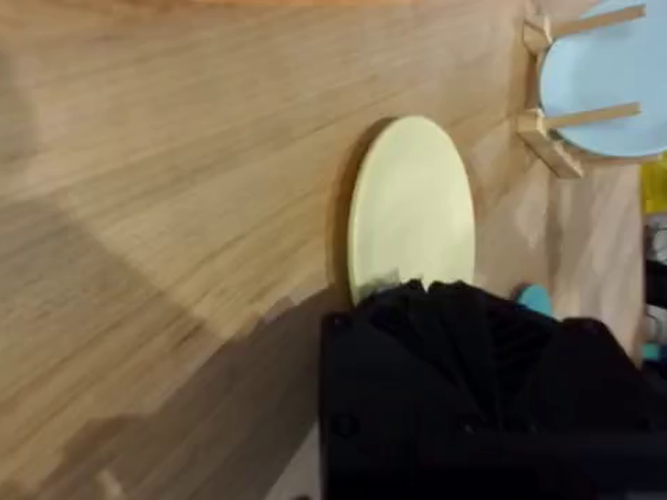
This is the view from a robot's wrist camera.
closer to camera: the pale blue plate near (x=639, y=70) or the surface at (x=7, y=120)?
surface at (x=7, y=120)

What depth does the camera see the pale cream-yellow plate near (x=414, y=209) at? Answer in inches. Digits only.
9.1

I'd like to know how much farther the dish rack near (x=548, y=132) is than the surface at (x=31, y=78) from where the camera is. Answer in inches. Digits only.
10.2

So how far away from us is the surface at (x=550, y=138) in this picture? Answer in inches. Digits only.
14.6

Is the surface at (x=45, y=74) more distant from the camera than 3 inches?
yes

Please determine how far apart the dish rack near (x=548, y=132) and the pale cream-yellow plate near (x=414, y=209) are. Answer in inches. Digits only.
7.4

Is the gap between the camera and the surface at (x=103, y=213) smaller than 3 inches?
no

Checking: how far is the surface at (x=28, y=332) from my camera right now? Answer in inches. Digits only.
4.1

